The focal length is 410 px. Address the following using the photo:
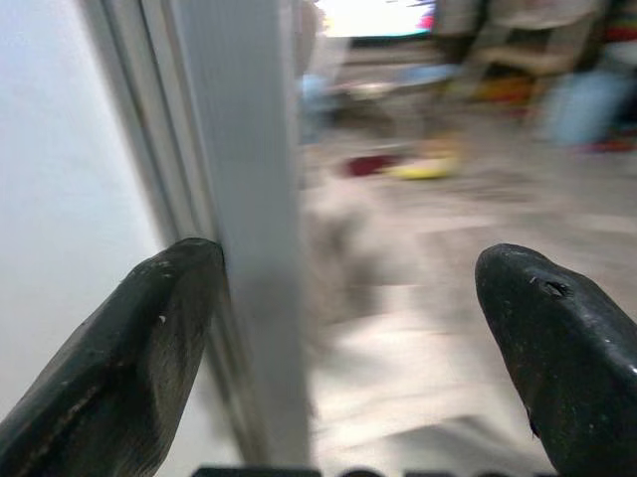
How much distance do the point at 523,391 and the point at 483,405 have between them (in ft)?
3.053

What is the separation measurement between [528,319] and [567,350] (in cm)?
1.2

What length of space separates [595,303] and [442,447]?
899mm

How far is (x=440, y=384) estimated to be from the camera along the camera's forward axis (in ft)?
3.032

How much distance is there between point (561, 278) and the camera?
0.075 meters

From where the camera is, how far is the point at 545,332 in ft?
0.233

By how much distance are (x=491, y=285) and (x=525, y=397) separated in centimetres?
2.5

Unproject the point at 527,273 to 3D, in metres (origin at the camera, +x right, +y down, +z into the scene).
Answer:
(0.040, 0.007, 0.080)

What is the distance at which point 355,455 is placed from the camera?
825 millimetres

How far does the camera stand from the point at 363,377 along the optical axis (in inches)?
36.78

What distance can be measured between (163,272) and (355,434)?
883 mm

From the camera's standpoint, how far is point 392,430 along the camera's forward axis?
2.810 ft

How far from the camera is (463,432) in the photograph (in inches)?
33.65

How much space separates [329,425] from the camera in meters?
0.862

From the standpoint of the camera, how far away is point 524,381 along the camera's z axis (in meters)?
0.080

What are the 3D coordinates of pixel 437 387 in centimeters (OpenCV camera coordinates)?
(25.8, 33.9, 91.9)

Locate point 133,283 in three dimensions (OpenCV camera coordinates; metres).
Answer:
(-0.033, 0.008, 0.072)
